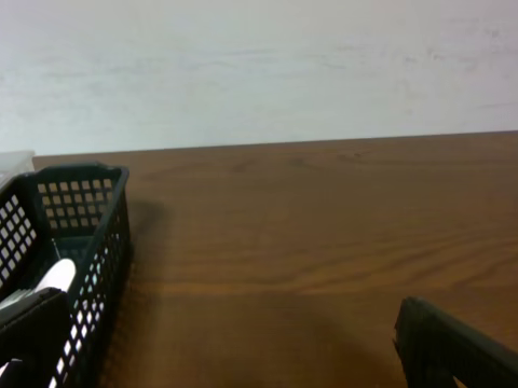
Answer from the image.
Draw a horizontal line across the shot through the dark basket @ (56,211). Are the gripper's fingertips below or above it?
below

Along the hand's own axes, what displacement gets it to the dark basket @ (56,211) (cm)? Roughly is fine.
left 20, down 11 and forward 27

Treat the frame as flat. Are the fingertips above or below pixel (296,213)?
below

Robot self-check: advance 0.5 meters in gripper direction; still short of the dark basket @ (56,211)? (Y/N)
N

